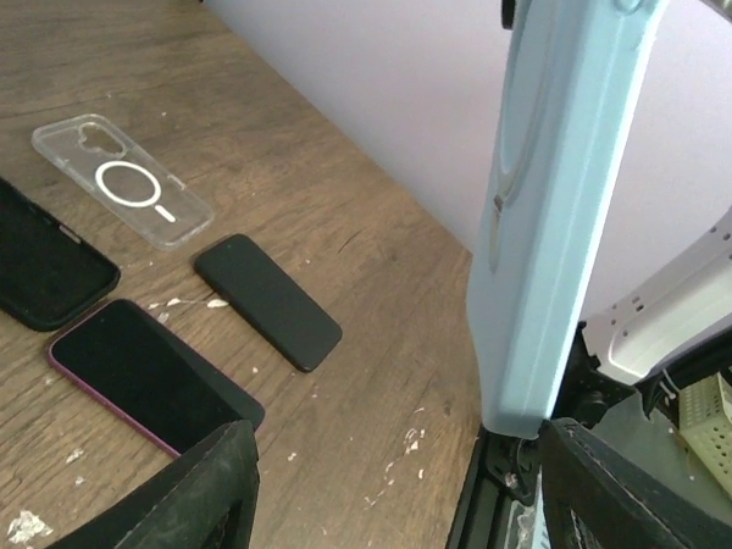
<question>Assuming x increases rightward, does the phone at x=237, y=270 have a larger x-coordinate than the image's centre pixel?
[a] yes
[b] no</question>
<answer>[b] no</answer>
<question>If the robot kept only the left half of the image, would the phone still be visible?
[a] yes
[b] no</question>
<answer>[a] yes</answer>
